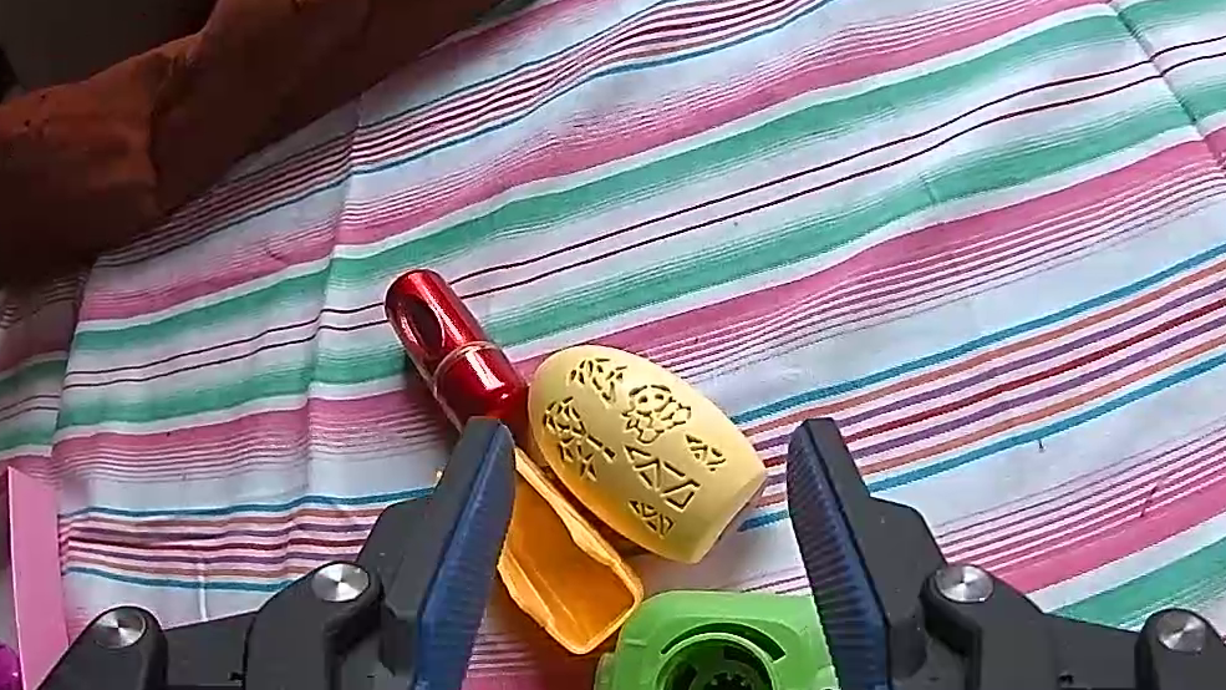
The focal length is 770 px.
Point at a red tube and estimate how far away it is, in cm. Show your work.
Pixel: (456, 348)
Edges: (426, 383), (486, 336)
Size in the image = sqrt((486 - 426)**2 + (383 - 336)**2) = 76 px
True size ~ 2.4 cm
Distance from the camera = focal length * true size / size in the image = 770 * 2.4 / 76 = 24.3 cm
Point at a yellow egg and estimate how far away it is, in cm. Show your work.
Pixel: (642, 453)
Edges: (582, 507), (687, 382)
Size in the image = sqrt((687 - 582)**2 + (507 - 382)**2) = 163 px
True size ~ 4.4 cm
Distance from the camera = focal length * true size / size in the image = 770 * 4.4 / 163 = 20.8 cm
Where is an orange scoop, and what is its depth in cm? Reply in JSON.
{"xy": [568, 566], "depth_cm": 18.6}
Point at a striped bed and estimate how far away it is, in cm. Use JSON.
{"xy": [1041, 61], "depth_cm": 24.0}
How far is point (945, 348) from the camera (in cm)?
20.3
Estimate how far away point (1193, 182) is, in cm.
19.6
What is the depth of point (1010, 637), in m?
0.07
